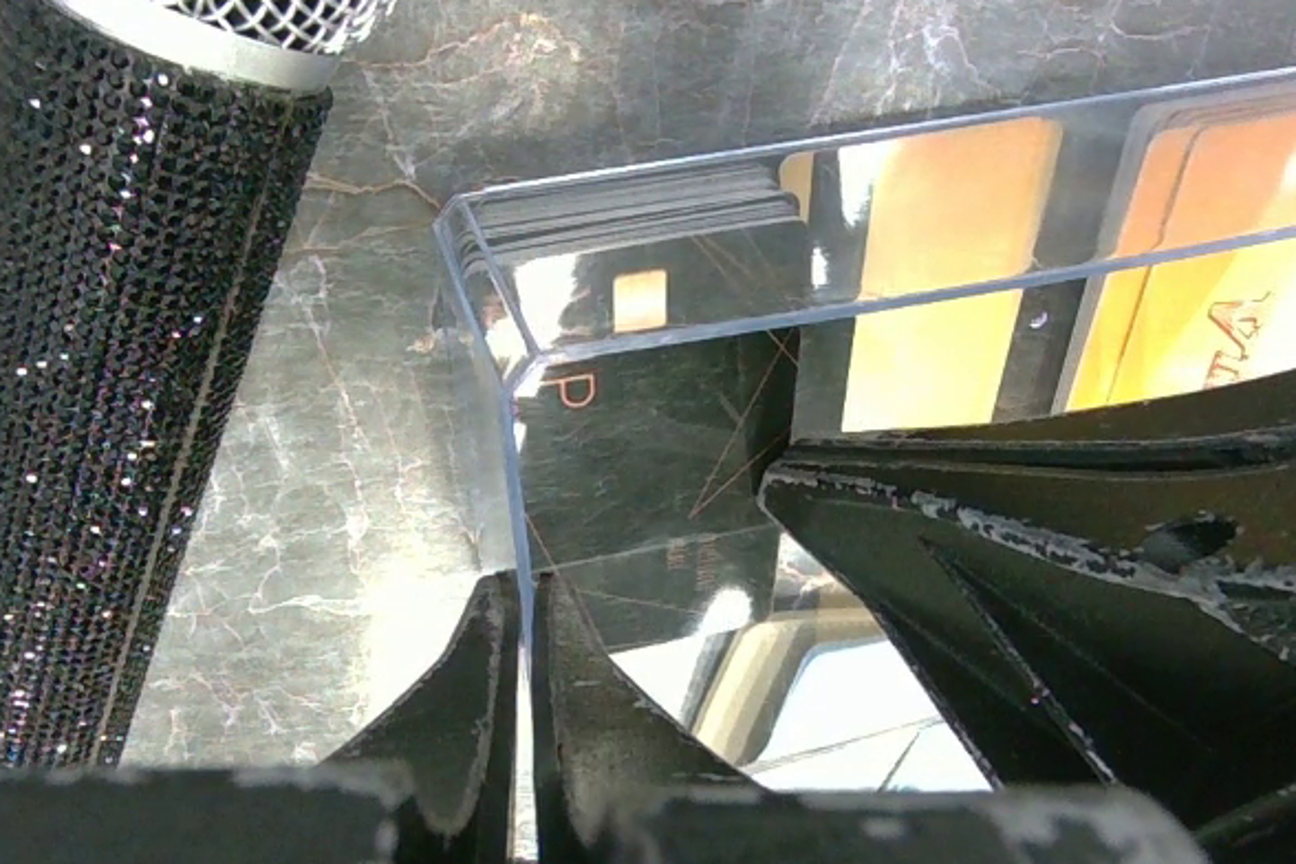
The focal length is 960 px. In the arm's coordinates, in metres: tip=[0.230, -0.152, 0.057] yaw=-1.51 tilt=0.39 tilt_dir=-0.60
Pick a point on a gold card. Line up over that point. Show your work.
Gold card: pixel (1204, 322)
Where the gripper would land: (468, 437)
Offset right in the image ≈ 0.149 m
Offset up in the image ≈ 0.019 m
Image right, in the arm's axes = (cos(yaw), sin(yaw)) = (cos(-1.51), sin(-1.51)) = (0.061, -0.998)
Image up, in the arm's axes = (-sin(yaw), cos(yaw)) = (0.998, 0.061)
Move = offset right · image right + offset up · image up = 0.149 · (0.061, -0.998) + 0.019 · (0.998, 0.061) = (0.028, -0.148) m
New position = tip + move = (0.230, -0.152) + (0.028, -0.148) = (0.258, -0.300) m
Length of the move = √(0.028² + (-0.148)²) = 0.151 m
Lined up already (within 0.02 m)? 0.151 ≥ 0.02, so no
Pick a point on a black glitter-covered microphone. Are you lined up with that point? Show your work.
Black glitter-covered microphone: pixel (166, 49)
Where the gripper would land: (468, 437)
Offset right in the image ≈ -0.038 m
Offset up in the image ≈ 0.080 m
Image right, in the arm's axes = (cos(yaw), sin(yaw)) = (cos(-1.51), sin(-1.51)) = (0.061, -0.998)
Image up, in the arm's axes = (-sin(yaw), cos(yaw)) = (0.998, 0.061)
Move = offset right · image right + offset up · image up = -0.038 · (0.061, -0.998) + 0.080 · (0.998, 0.061) = (0.078, 0.043) m
New position = tip + move = (0.230, -0.152) + (0.078, 0.043) = (0.308, -0.109) m
Length of the move = √(0.078² + 0.043²) = 0.089 m
Lined up (within 0.02 m)? 0.089 ≥ 0.02, so no
